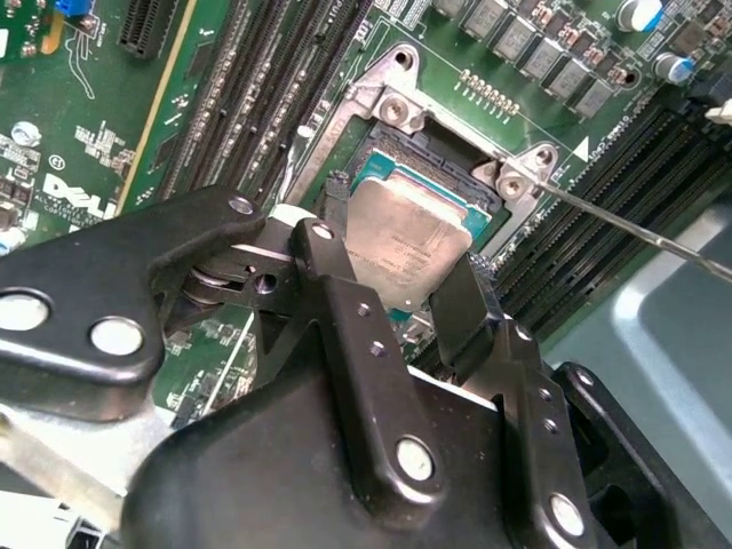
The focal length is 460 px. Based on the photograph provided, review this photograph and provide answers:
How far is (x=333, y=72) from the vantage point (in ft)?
0.443

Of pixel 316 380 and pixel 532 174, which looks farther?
pixel 532 174

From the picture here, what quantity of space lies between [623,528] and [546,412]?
0.029 meters

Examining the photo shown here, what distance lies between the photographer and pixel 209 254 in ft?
0.303

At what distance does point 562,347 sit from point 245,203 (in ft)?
0.485

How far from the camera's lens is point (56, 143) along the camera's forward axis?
5.85 inches

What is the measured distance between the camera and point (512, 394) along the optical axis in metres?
0.092

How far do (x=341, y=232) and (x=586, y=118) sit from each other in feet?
0.291

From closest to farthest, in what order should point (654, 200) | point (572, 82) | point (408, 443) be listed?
point (408, 443) < point (572, 82) < point (654, 200)

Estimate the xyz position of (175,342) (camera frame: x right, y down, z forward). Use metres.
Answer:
(-0.082, 0.031, 0.196)

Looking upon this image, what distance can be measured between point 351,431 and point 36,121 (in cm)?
15.0

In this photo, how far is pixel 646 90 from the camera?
5.44 inches

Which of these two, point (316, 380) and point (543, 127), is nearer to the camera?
point (316, 380)

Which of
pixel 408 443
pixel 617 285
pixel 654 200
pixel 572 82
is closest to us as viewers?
pixel 408 443

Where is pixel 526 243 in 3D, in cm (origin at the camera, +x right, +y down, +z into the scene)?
(6.0, -1.1, 16.7)

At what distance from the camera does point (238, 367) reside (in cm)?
20.4

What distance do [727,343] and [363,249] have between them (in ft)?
0.383

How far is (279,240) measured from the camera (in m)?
0.108

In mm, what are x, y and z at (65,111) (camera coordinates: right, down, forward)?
(-95, -51, 143)

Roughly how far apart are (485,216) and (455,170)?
18 mm

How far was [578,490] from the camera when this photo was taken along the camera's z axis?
7.3cm

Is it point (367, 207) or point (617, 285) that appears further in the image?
point (617, 285)

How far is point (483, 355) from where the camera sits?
0.397ft
